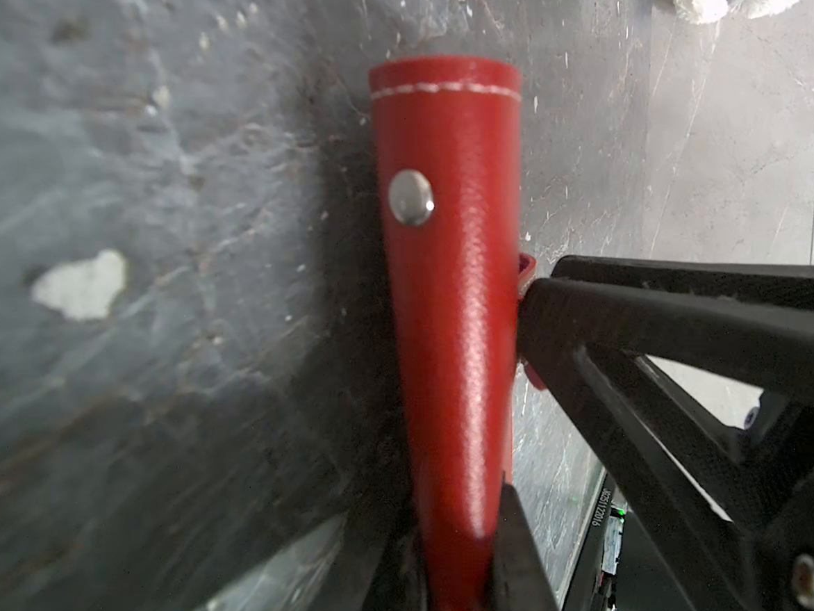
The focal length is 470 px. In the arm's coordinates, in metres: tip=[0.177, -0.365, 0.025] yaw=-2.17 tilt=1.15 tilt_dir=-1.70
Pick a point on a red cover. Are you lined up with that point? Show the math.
Red cover: pixel (469, 437)
Spot straight below the gripper: (389, 507)
Gap right in the image ≈ -0.021 m, after correcting for the viewing angle (in raw pixels, the point is right of the landing spot)
Gap up in the image ≈ 0.027 m
Image right, in the arm's axes = (cos(yaw), sin(yaw)) = (cos(-2.17), sin(-2.17)) = (-0.564, -0.826)
Image up, in the arm's axes = (-sin(yaw), cos(yaw)) = (0.826, -0.564)
Move = gap right × image right + gap up × image up = -0.021 × (-0.564, -0.826) + 0.027 × (0.826, -0.564) = (0.034, 0.002) m
New position = tip + move = (0.177, -0.365) + (0.034, 0.002) = (0.211, -0.363) m
Distance to move = √(0.034² + 0.002²) = 0.034 m
Lined up (within 0.02 m)? 0.034 ≥ 0.02, so no
